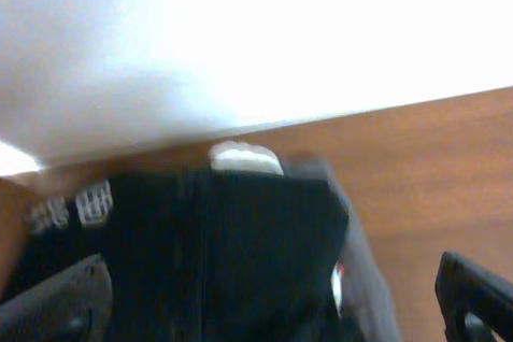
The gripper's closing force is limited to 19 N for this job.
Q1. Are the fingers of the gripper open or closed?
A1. Open, spread apart.

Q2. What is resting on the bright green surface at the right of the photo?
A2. The surface at the right is not bright green; it is brown and looks like wood.

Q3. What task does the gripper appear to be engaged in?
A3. The gripper appears to be approaching a soft-looking dark item, possibly in order to pick it up.

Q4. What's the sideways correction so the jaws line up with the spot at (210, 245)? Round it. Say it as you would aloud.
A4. left by two inches

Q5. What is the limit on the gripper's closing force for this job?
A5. 19 N.

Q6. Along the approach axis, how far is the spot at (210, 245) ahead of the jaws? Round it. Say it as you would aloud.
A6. five inches

